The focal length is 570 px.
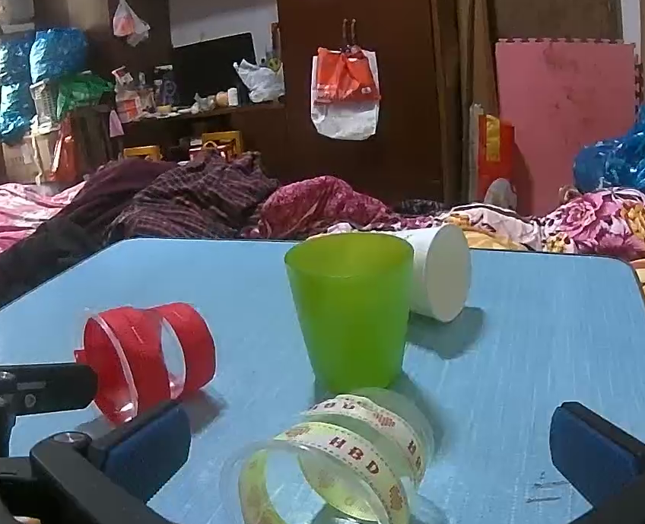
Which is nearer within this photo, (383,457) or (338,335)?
(383,457)

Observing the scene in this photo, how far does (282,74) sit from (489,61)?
1043 mm

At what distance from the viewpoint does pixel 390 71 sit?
2.503 meters

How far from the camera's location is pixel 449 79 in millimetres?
2536

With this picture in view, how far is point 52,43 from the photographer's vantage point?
115.88 inches

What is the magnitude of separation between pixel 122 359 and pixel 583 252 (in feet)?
3.612

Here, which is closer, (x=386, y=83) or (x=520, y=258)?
(x=520, y=258)

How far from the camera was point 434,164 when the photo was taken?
2.562m

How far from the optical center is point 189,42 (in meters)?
3.434

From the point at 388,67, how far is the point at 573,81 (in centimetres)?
95.0

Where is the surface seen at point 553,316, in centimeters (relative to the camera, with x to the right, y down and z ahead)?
(17.0, 4.0, 39.3)

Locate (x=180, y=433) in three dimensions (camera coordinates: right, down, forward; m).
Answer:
(-0.032, 0.038, 0.121)

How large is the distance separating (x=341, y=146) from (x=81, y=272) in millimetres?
2232

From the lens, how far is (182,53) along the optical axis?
3301mm

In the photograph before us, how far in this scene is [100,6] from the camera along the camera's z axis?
3116mm

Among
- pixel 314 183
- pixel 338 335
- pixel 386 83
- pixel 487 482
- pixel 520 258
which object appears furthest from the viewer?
pixel 386 83

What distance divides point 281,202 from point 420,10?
4.781 feet

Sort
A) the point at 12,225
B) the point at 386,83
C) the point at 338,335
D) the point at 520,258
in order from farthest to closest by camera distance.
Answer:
the point at 386,83
the point at 12,225
the point at 520,258
the point at 338,335

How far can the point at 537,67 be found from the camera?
2.590m

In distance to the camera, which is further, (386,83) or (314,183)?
(386,83)

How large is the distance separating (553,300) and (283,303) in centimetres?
21.8

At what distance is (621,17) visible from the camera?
2.429 m

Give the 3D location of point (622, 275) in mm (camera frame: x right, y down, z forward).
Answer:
(261, 11, 446)
